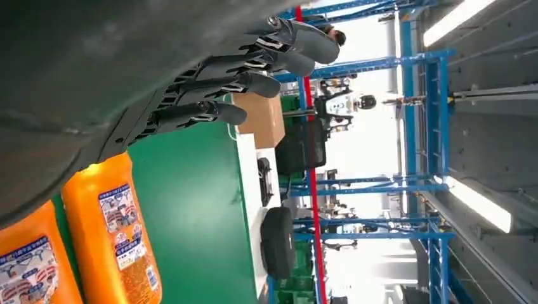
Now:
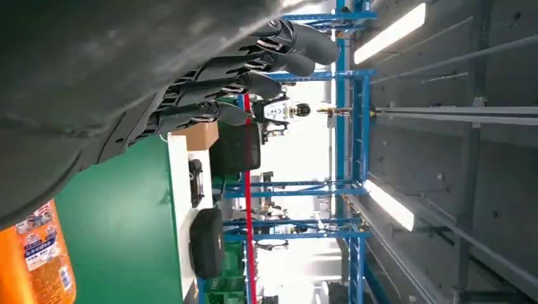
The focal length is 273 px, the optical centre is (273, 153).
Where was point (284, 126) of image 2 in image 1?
[348, 121]
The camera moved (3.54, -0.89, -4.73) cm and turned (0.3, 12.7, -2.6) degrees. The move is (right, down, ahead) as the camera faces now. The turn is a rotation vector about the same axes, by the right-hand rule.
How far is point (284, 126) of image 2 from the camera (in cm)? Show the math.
In image 1: (348, 121)
Lens distortion: small
Without the rotation = (348, 121) rotated by (-0.3, -12.7, 2.6) degrees = (287, 126)
Parallax in x = 287 - 284 = 3 px, too small to triangulate
Depth ≈ 341.8 cm
